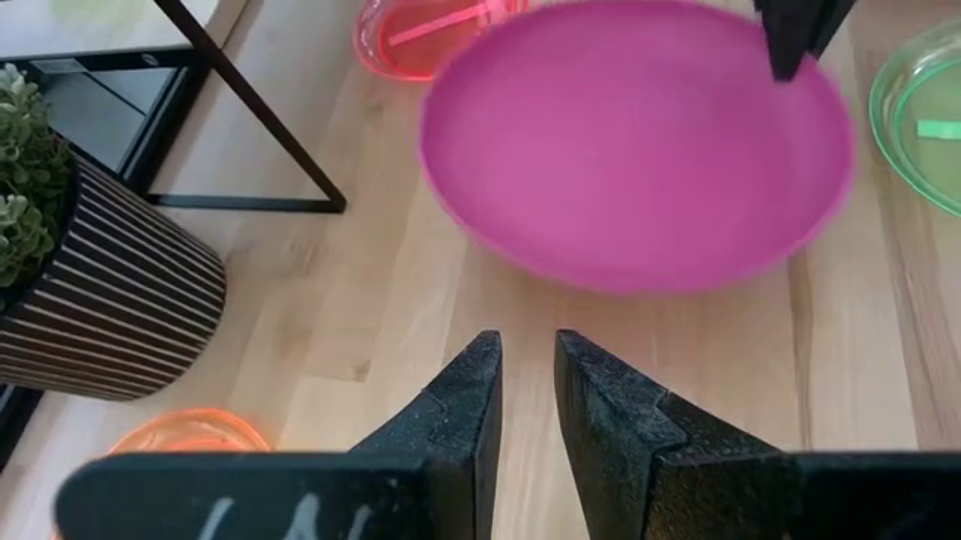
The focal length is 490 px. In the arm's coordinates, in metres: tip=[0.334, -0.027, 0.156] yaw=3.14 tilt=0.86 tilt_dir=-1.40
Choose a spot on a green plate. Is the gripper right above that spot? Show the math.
Green plate: at (916, 90)
Where the gripper would land: (568, 457)
Error right in the image: about 0.224 m
Error up in the image: about 0.197 m
Image right, in the arm's axes = (cos(yaw), sin(yaw)) = (cos(3.14), sin(3.14)) = (-1.000, 0.002)
Image up, in the arm's axes = (-sin(yaw), cos(yaw)) = (-0.002, -1.000)
Move = error right * image right + error up * image up = 0.224 * (-1.000, 0.002) + 0.197 * (-0.002, -1.000) = (-0.224, -0.197) m
New position = tip + move = (0.334, -0.027) + (-0.224, -0.197) = (0.110, -0.224) m
Distance to move = sqrt((-0.224)^2 + (-0.197)^2) = 0.298 m
Lined up (within 0.02 m)? 0.298 >= 0.02, so no
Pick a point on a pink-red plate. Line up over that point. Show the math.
Pink-red plate: at (635, 165)
Where the gripper would land: (568, 457)
Error right in the image: about 0.046 m
Error up in the image: about 0.120 m
Image right, in the arm's axes = (cos(yaw), sin(yaw)) = (cos(3.14), sin(3.14)) = (-1.000, 0.002)
Image up, in the arm's axes = (-sin(yaw), cos(yaw)) = (-0.002, -1.000)
Move = error right * image right + error up * image up = 0.046 * (-1.000, 0.002) + 0.120 * (-0.002, -1.000) = (-0.046, -0.120) m
New position = tip + move = (0.334, -0.027) + (-0.046, -0.120) = (0.288, -0.147) m
Distance to move = sqrt((-0.046)^2 + (-0.120)^2) = 0.129 m
Already lined up (within 0.02 m)? 0.129 >= 0.02, so no
